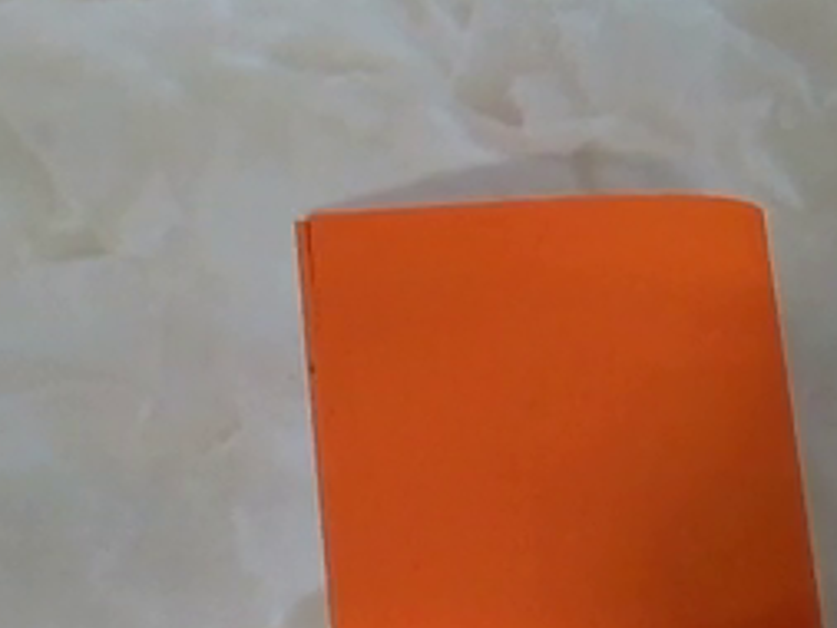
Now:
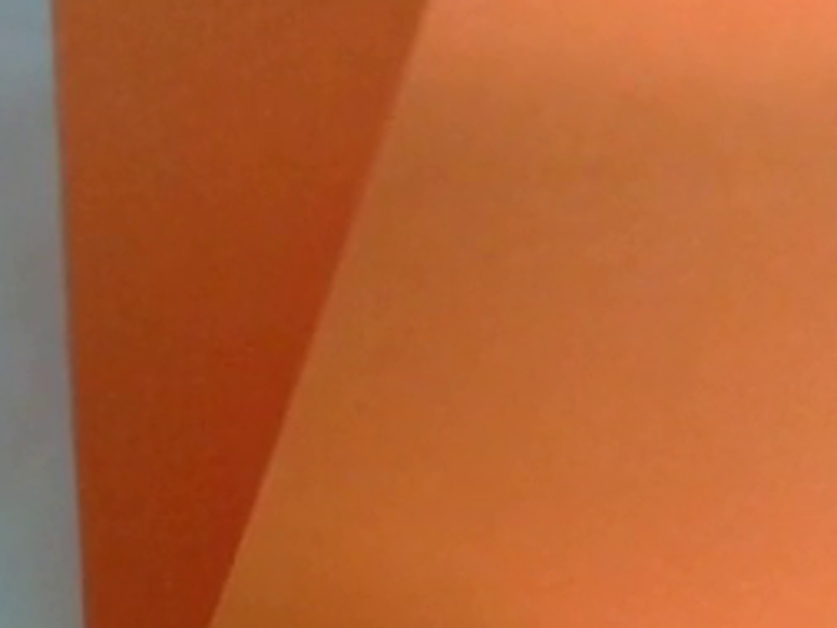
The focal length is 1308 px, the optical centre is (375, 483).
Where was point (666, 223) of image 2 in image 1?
[569, 417]
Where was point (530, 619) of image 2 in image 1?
[526, 575]
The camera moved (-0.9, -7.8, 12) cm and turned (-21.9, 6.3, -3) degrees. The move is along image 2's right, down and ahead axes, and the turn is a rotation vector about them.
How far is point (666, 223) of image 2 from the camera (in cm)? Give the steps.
In image 1: (569, 417)
Lens distortion: small
With the camera's turn undone = (569, 417) rotated by (21.9, -6.3, 3) degrees = (451, -110)
Parallax in y = -110 - 223 = -333 px
Pixels from centre = -110 - 483 = -593 px
Depth = (focal length · move down - pixels from centre · move ahead) / parallax = (1308 · (-7.8) - (-593) · 12) / (-333) = (-10202.4 - (-7116)) / (-333) = -3086.4 / (-333) = 9.3 cm
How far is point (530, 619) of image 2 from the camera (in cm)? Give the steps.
In image 1: (526, 575)
Lens distortion: small
With the camera's turn undone = (526, 575) rotated by (21.9, -6.3, 3) degrees = (392, 66)
Parallax in y = 66 - 619 = -553 px
Pixels from centre = 66 - 483 = -417 px
Depth = (focal length · move down - pixels from centre · move ahead) / parallax = (1308 · (-7.8) - (-417) · 12) / (-553) = (-10202.4 - (-5004)) / (-553) = -5198.4 / (-553) = 9.4 cm
